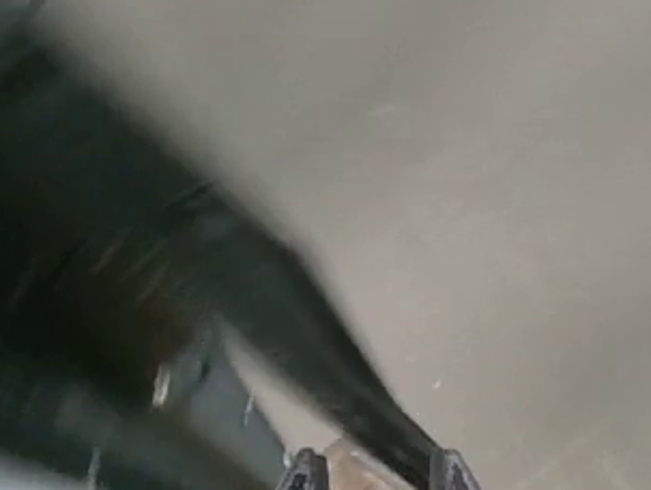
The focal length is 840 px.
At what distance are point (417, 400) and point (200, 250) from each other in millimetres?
367

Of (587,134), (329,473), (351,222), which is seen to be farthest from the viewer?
(351,222)

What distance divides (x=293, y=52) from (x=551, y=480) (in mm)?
324

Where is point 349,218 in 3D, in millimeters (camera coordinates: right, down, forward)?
(16, -16, 536)

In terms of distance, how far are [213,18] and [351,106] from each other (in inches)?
5.28

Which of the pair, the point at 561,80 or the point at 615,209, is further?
the point at 561,80

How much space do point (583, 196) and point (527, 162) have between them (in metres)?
0.04

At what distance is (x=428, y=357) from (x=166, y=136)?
0.38 m

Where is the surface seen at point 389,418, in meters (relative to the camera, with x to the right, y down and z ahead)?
(0.012, 0.032, 0.154)

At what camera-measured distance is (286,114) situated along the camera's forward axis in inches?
22.60

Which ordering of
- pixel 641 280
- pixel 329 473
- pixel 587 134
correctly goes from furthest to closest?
pixel 587 134 → pixel 641 280 → pixel 329 473

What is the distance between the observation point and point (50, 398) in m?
0.13

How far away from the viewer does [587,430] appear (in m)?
0.44

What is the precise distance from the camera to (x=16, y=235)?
0.482 feet

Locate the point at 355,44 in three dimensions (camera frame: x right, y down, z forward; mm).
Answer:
(21, -127, 561)

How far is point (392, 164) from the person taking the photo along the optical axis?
53.1 centimetres

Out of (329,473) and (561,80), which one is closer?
(329,473)

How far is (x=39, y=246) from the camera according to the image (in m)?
0.15

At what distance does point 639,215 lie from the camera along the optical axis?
45.3 cm

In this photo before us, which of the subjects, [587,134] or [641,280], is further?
[587,134]

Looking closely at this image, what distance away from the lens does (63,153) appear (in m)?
0.15

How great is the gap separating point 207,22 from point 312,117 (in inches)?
4.62

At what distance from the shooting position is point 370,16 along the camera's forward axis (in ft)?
1.83
